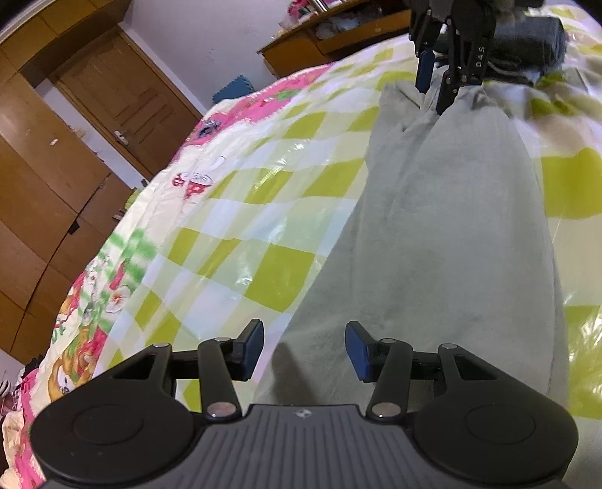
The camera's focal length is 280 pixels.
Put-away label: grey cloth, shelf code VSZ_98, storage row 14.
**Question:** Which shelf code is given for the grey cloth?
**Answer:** The shelf code for the grey cloth is VSZ_98.

**Question:** Work out how far the door at [128, 105] is from the camera's viewpoint. Give it in m.
**Answer:** 1.97 m.

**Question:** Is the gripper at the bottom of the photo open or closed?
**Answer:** The gripper is open, with a gap between its fingers.

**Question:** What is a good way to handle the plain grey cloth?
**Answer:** Pinch it gently by an edge or corner and move it slowly so it doesn't bunch up.

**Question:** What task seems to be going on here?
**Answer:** Handling or folding a cloth

